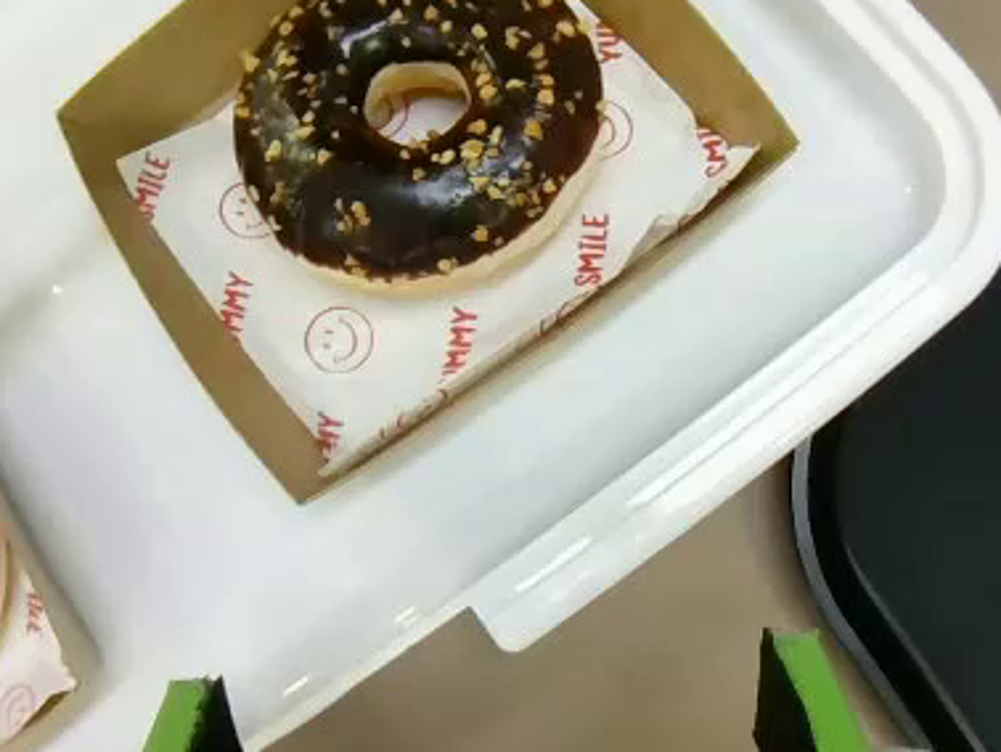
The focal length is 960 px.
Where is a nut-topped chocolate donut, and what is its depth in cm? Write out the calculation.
Position in the image: (443, 17)
Endpoints: (243, 178), (595, 60)
Apparent size = sqrt((595 - 243)^2 + (178 - 60)^2) = 371 px
Actual size ≈ 9.0 cm
Depth = focal length * actual size / apparent size = 960 * 9.0 / 371 = 23.3 cm
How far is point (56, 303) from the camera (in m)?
0.270
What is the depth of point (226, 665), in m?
0.245
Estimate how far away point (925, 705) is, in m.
0.215
